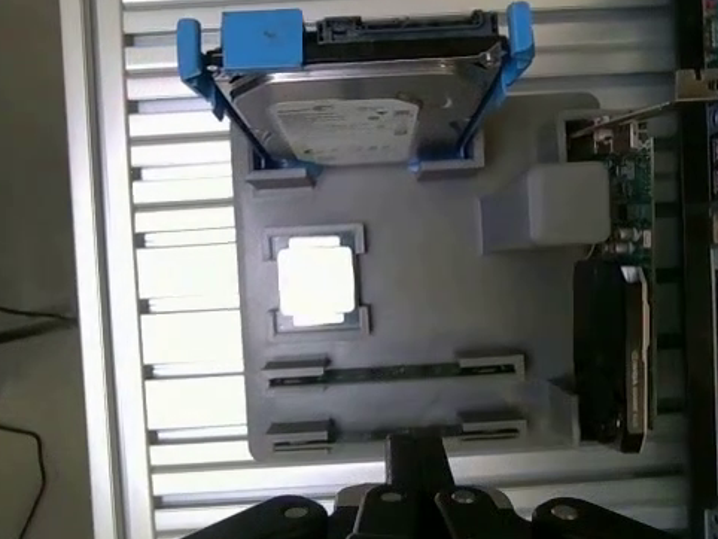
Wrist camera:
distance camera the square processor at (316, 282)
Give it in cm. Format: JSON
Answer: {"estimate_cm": 33.0}
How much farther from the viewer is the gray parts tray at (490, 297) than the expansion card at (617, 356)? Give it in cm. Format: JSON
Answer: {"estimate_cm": 6.6}
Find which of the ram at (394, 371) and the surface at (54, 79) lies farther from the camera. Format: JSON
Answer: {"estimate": "surface at (54, 79)"}
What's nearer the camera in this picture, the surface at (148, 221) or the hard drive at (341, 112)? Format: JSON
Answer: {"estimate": "hard drive at (341, 112)"}
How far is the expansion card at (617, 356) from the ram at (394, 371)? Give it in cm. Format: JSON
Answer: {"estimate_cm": 12.3}
